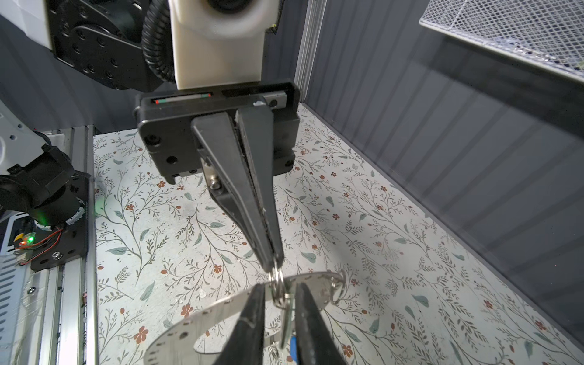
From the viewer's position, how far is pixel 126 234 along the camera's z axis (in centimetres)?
40.0

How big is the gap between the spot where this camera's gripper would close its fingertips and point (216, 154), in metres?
0.07

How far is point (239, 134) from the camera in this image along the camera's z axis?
124 millimetres

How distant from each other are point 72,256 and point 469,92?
32.66 inches

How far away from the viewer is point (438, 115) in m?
0.50

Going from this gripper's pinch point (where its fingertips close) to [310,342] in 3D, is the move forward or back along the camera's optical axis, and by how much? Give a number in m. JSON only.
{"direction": "back", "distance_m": 0.032}

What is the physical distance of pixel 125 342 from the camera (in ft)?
0.97

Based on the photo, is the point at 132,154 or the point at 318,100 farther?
the point at 318,100

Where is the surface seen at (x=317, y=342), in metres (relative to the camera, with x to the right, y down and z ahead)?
(0.011, 0.047, 0.062)

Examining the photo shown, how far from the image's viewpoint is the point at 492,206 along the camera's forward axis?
18.20 inches

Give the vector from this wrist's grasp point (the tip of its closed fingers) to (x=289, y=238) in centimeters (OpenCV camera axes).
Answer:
(1.9, 7.3, 34.8)

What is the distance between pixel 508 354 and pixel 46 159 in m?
0.82

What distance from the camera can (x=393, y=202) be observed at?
0.56 m

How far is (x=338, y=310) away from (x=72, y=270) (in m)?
0.46

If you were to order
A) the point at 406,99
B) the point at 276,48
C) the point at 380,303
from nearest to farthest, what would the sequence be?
the point at 380,303 → the point at 406,99 → the point at 276,48

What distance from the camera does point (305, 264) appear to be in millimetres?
410

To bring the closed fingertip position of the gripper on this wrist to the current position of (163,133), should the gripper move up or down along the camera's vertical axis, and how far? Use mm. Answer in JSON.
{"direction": "up", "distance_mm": 73}

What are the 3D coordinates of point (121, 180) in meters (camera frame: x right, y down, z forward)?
(-0.374, 0.007, 0.481)

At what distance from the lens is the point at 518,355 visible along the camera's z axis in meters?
0.36

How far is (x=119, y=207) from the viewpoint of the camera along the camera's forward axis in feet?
1.43

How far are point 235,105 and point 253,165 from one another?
0.04m

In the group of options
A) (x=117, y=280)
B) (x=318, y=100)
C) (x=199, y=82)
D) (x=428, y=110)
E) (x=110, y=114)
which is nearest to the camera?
(x=199, y=82)

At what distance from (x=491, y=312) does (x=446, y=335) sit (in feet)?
0.41

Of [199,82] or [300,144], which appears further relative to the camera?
[300,144]

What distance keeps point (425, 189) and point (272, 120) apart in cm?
61.9

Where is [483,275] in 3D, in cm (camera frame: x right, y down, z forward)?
(44.7, 20.1, 45.1)

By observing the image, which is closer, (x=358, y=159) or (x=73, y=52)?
(x=73, y=52)
